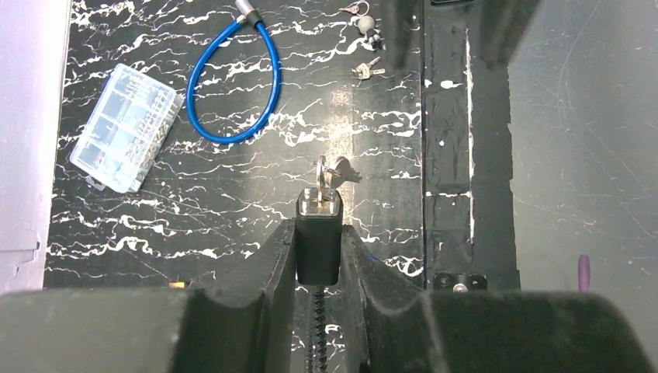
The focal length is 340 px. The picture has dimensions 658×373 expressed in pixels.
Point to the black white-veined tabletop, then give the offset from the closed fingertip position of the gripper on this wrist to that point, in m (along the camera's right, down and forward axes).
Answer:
[233,202], offset (-0.148, 0.004, 0.412)

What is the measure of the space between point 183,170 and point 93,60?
323 millimetres

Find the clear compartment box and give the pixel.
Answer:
(124, 128)

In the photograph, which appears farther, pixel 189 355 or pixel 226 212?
pixel 226 212

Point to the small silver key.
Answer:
[323, 169]

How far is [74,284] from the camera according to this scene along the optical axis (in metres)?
0.62

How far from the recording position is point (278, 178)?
0.55 m

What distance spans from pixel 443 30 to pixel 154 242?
0.59 meters

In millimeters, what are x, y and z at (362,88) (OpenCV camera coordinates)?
(63, -159, 532)

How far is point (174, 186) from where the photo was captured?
592 millimetres

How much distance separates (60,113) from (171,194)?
1.059 ft

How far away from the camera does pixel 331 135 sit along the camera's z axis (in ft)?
1.75

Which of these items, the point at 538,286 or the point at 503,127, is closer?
the point at 538,286

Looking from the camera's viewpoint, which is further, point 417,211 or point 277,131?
point 277,131

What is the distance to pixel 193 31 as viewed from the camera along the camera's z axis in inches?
24.36

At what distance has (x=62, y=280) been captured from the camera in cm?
63.2

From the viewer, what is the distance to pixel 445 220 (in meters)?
0.48

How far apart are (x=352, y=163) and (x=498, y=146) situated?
21.0cm

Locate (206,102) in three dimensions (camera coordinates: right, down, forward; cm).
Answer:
(-20.6, -15.4, 59.5)

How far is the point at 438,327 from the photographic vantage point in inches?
1.42
